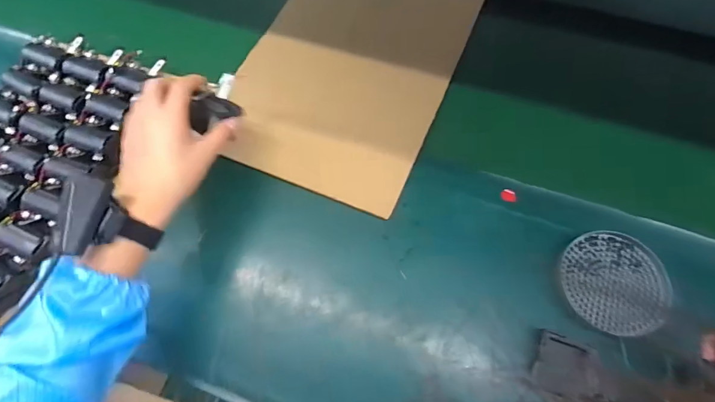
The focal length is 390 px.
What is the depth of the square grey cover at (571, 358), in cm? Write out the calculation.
Opposite edges: (530, 369), (602, 369)
True span ≈ 7.4 cm
Span in the image = 602 − 530 = 72 px
Distance from the camera = focal length × true span / span in the image = 390 × 7.4 / 72 = 40.1 cm
